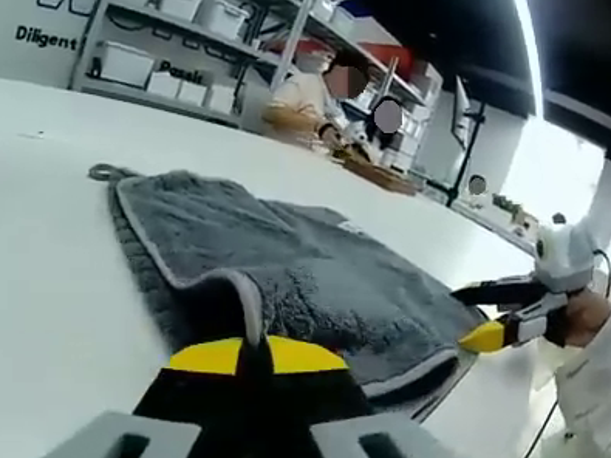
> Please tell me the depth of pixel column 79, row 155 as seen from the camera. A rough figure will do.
34 cm
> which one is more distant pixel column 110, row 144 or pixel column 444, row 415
pixel column 110, row 144
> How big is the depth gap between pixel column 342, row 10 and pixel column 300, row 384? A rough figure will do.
291 cm
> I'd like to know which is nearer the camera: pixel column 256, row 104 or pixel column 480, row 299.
pixel column 480, row 299
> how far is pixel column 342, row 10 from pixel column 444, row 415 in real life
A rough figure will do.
376 cm
